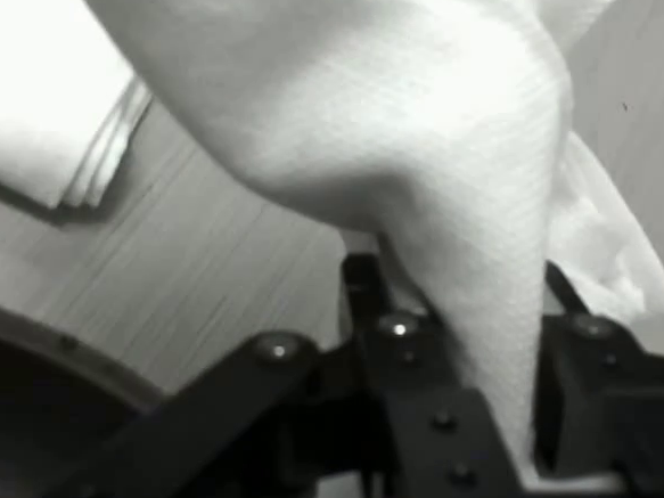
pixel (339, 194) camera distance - 136 millimetres.
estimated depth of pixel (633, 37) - 385 millimetres.
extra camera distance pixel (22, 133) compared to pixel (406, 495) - 158 millimetres.
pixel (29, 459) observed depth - 233 millimetres.
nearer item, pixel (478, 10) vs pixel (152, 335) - Pixel (478, 10).
